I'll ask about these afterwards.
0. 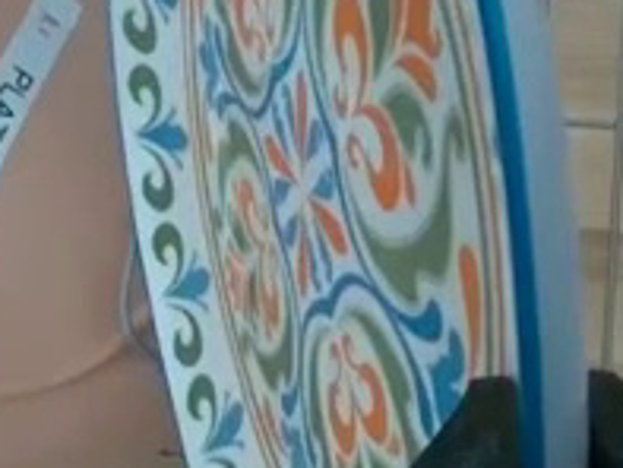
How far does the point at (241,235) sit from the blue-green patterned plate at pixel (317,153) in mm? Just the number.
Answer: 40
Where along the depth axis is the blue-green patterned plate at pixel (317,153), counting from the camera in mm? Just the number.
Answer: 162
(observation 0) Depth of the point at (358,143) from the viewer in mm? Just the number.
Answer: 149
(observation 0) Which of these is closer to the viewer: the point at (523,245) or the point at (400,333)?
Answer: point at (523,245)
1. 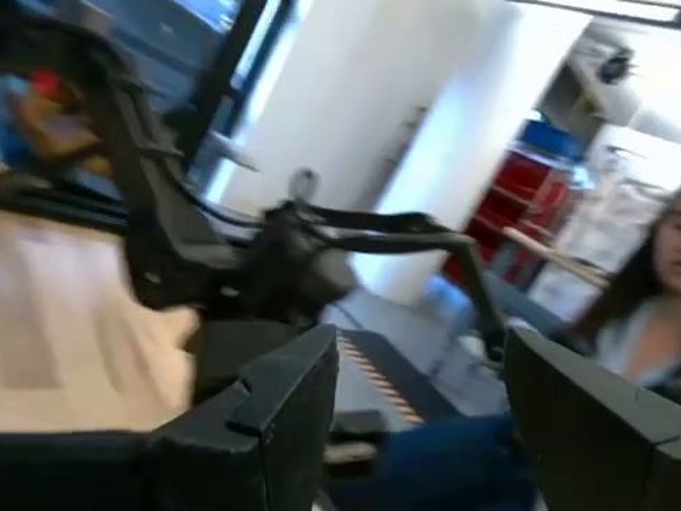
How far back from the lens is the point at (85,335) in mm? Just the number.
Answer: 475
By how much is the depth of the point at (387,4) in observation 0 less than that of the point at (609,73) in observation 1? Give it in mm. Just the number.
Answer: 2955
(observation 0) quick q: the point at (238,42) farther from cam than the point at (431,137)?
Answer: yes
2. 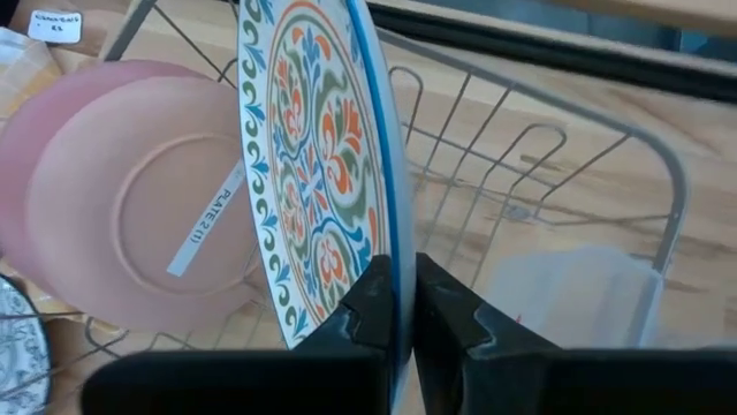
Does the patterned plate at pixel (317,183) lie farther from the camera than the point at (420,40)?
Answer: no
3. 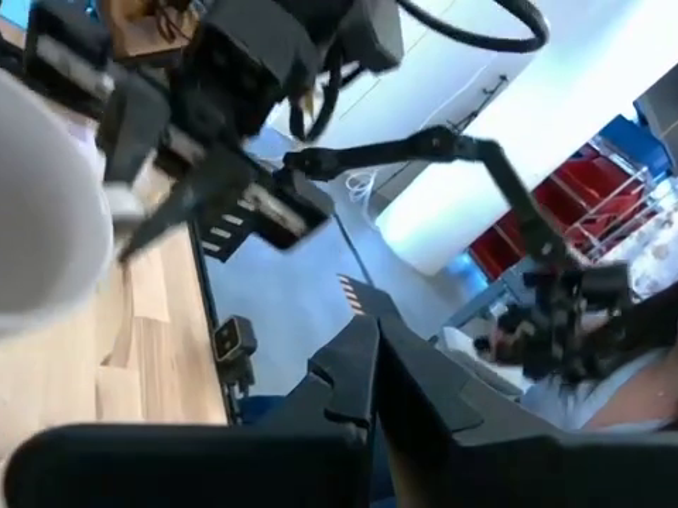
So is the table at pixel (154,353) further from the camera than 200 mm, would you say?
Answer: yes
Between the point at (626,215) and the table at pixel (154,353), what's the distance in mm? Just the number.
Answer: 3275
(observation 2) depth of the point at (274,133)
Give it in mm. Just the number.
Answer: 199
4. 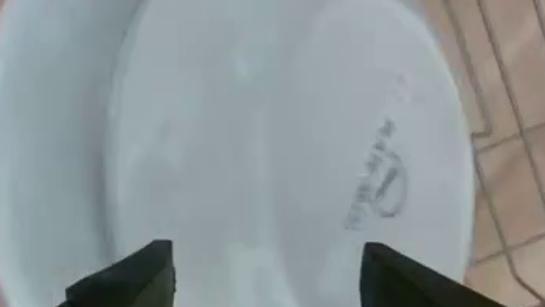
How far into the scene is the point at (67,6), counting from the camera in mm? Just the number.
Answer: 141
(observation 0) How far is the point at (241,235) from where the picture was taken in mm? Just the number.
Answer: 197
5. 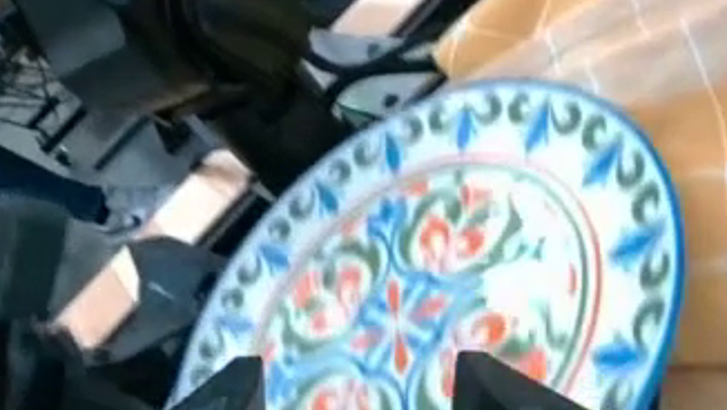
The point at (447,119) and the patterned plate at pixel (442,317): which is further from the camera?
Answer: point at (447,119)
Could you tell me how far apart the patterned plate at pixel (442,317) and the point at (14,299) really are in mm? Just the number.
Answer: 144
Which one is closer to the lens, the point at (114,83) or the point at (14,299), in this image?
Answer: point at (14,299)
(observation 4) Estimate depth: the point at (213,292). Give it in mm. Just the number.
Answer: 137
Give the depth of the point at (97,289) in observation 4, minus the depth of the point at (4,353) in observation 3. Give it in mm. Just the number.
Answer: -294
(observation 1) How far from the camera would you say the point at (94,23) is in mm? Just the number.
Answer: 384
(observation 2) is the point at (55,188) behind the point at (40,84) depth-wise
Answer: no
